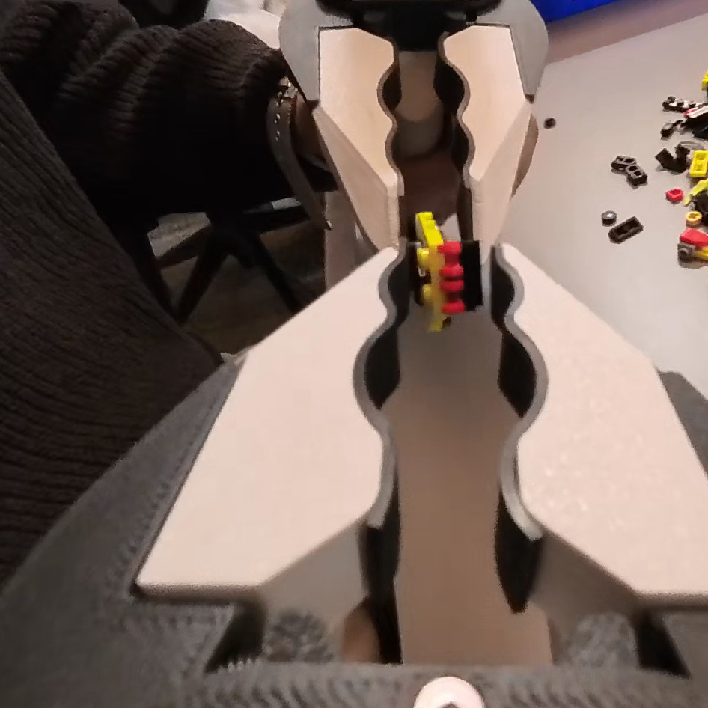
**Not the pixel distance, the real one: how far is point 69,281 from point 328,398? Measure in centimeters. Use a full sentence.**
The real-world distance between point 69,281 and point 328,398 is approximately 21.3 centimeters.

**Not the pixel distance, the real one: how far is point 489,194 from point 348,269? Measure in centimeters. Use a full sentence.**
The real-world distance between point 489,194 and point 348,269 is approximately 20.8 centimeters.

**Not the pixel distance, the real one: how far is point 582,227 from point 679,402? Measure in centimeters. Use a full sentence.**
The real-world distance between point 582,227 and point 679,402 is approximately 24.9 centimeters.

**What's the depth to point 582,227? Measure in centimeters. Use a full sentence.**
The range from the camera to point 582,227 is 30.7 centimeters.

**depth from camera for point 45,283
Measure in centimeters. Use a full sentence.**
From where the picture was taken, point 45,283 is about 25.6 centimeters away.

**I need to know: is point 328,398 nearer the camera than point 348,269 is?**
Yes

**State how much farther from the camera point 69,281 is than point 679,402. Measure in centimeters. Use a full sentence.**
The camera's distance to point 69,281 is greater than its distance to point 679,402 by 18.6 centimeters.

